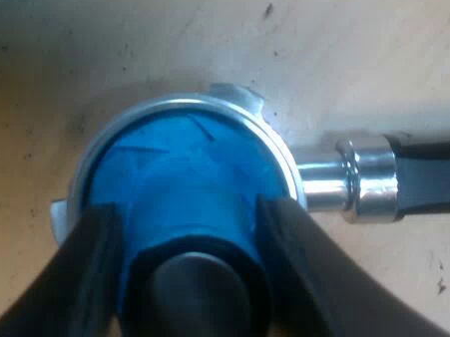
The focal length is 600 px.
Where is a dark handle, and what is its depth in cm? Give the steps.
Position in the image: (434, 169)
Endpoints: (430, 142), (430, 212)
Span in pixels = 212 - 142 = 70 px
True span ≈ 1.9 cm
Depth = focal length · true span / span in pixels = 600 · 1.9 / 70 = 16.3 cm
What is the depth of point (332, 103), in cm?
18.5
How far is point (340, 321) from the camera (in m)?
0.074
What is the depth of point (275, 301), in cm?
9.2
